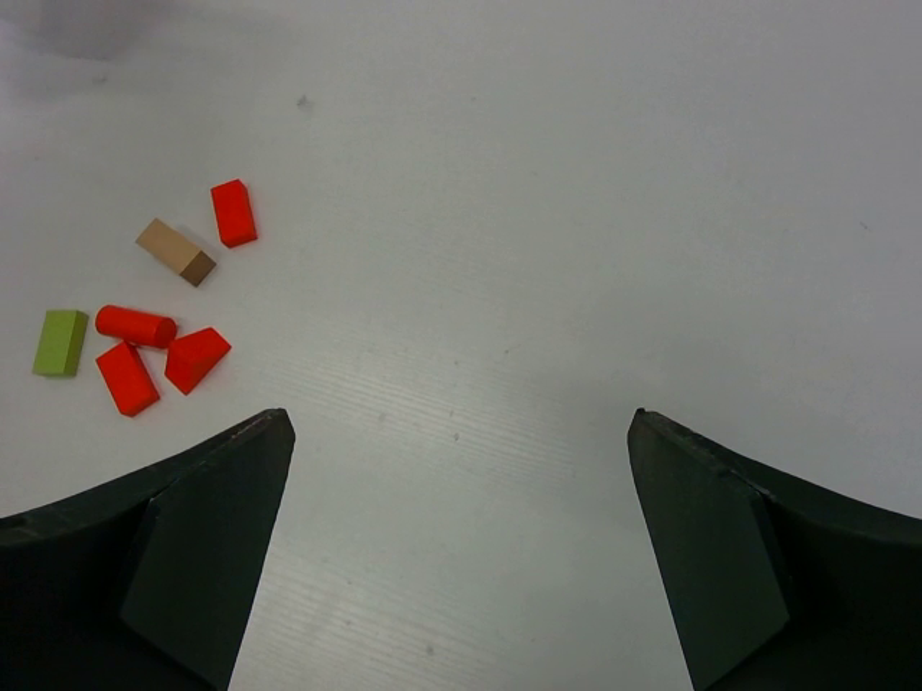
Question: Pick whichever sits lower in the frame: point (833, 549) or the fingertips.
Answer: Point (833, 549).

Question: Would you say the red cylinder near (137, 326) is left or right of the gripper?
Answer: Left.

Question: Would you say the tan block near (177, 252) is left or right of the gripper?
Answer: Left.

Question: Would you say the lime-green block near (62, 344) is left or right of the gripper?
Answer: Left.

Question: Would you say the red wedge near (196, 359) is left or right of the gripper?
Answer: Left.

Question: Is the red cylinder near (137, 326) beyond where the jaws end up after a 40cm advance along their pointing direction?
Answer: No.

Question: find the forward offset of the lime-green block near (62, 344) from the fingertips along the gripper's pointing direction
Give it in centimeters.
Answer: ~18.7cm.

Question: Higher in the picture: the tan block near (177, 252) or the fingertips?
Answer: The tan block near (177, 252).

